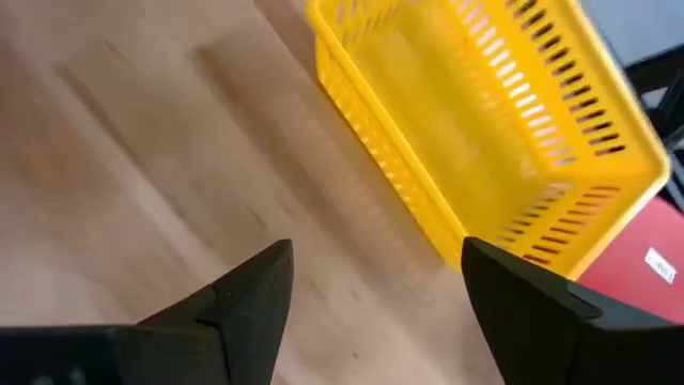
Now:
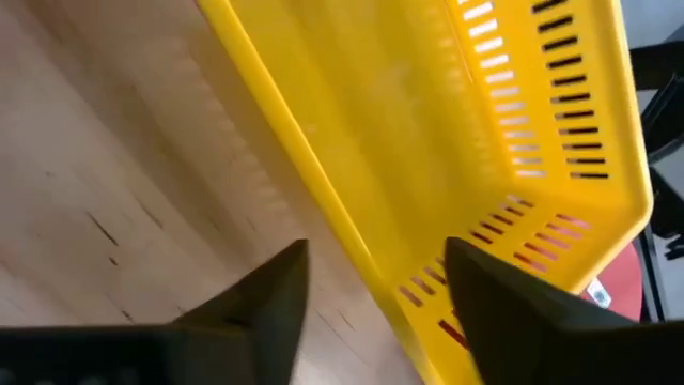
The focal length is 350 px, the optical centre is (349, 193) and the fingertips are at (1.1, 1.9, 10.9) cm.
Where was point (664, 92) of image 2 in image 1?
[673, 87]
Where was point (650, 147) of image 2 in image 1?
[666, 131]
